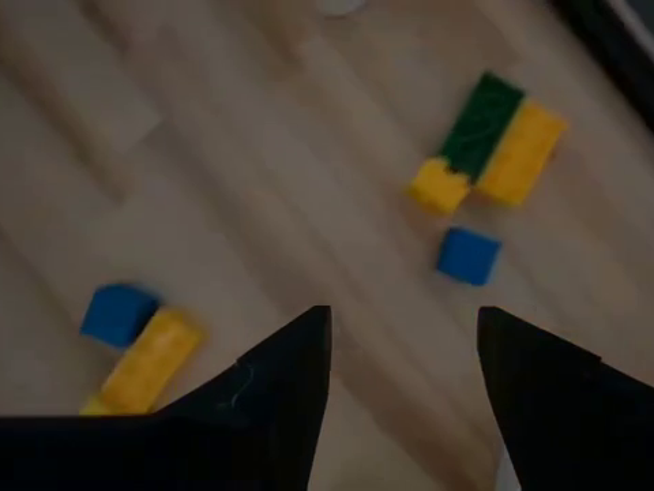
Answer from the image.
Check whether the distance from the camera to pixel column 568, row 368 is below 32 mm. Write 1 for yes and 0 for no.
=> 0
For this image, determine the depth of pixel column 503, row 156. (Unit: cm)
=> 26.9 cm
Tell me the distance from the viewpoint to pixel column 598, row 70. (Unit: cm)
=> 28.5 cm
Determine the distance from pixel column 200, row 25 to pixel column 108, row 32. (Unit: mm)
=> 63 mm
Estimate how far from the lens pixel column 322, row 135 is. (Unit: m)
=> 0.301 m
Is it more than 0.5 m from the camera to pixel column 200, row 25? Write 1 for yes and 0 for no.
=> 0
